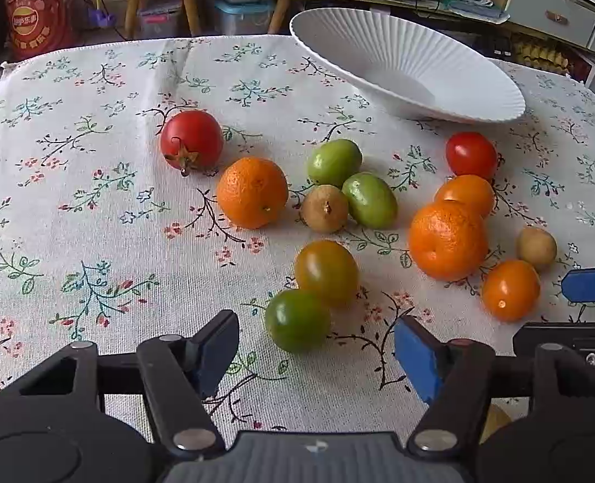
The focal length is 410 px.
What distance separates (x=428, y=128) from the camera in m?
0.303

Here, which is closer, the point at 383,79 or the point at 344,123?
the point at 344,123

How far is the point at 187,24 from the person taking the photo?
3.564 ft

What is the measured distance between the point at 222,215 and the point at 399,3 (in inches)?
44.68

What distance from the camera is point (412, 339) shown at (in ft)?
0.383

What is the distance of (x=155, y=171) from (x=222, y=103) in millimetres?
90

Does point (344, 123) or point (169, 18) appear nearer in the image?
point (344, 123)

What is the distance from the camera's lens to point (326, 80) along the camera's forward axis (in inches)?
13.31

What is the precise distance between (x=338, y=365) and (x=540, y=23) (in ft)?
4.953

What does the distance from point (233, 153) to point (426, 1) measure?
1.127 metres

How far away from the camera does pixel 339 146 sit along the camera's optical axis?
9.20 inches

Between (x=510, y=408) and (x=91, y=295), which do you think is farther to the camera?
(x=91, y=295)

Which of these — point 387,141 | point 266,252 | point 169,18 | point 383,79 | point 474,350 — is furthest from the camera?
point 169,18

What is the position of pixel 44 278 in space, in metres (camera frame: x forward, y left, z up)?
(0.179, 0.129, -0.020)

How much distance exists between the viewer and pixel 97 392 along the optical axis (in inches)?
2.92

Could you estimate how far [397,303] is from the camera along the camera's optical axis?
0.194 m

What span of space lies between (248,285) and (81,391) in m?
0.124

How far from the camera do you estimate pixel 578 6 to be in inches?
41.61

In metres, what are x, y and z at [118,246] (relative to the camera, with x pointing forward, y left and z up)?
(0.198, 0.093, -0.003)

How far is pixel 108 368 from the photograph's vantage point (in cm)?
8.7

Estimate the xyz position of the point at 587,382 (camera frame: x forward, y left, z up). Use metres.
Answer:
(0.069, -0.063, -0.032)

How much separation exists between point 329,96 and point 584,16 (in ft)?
4.907

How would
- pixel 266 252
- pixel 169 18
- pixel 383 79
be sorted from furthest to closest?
pixel 169 18 → pixel 383 79 → pixel 266 252
